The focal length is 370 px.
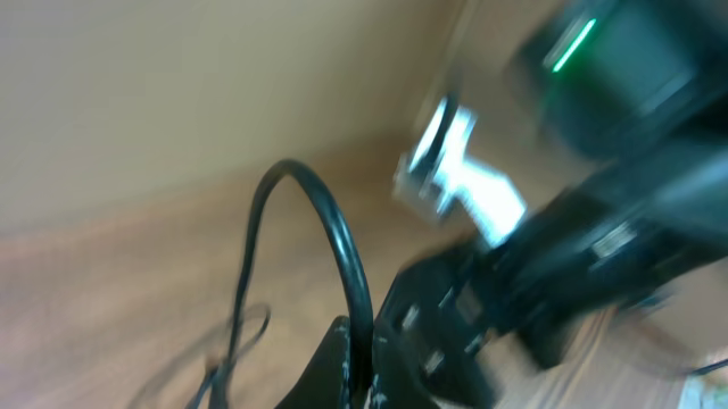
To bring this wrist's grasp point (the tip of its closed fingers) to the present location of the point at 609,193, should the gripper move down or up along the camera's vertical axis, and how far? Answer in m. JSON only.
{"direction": "up", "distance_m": 0.039}

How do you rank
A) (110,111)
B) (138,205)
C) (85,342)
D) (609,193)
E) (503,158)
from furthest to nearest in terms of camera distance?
(503,158) > (138,205) > (110,111) > (85,342) > (609,193)

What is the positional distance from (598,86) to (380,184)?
0.675m

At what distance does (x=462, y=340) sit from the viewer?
15.8cm

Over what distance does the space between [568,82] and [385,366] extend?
0.464 ft

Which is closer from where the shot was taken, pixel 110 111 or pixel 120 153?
pixel 110 111

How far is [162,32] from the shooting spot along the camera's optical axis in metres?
0.468

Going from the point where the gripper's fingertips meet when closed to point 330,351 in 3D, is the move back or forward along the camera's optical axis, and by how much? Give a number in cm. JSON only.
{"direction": "back", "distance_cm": 2.3}

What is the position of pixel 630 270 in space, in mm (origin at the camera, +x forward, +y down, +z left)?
(160, 29, -117)

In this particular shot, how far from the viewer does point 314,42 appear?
0.634 m

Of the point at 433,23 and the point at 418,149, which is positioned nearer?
the point at 418,149

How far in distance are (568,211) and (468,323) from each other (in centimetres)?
7.1

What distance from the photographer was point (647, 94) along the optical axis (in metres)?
0.141

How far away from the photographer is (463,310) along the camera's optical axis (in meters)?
0.166

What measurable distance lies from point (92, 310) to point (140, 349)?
0.087m

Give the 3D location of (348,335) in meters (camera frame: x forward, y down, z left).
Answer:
(0.081, 0.029, 0.004)

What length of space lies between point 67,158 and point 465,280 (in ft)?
1.844

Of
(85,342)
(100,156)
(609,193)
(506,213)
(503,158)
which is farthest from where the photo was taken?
(503,158)

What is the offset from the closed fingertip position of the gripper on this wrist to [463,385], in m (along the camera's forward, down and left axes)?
(0.057, 0.041, -0.042)

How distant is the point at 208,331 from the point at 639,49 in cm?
53.4

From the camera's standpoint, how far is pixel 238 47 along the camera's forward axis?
0.550m

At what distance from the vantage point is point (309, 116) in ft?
2.461

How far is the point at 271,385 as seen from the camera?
0.473 metres

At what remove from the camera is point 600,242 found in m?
0.162

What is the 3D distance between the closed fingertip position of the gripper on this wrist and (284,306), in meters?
0.491

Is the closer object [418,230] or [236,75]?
[236,75]

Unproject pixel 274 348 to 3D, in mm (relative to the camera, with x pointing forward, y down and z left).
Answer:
(508, 197, 125)
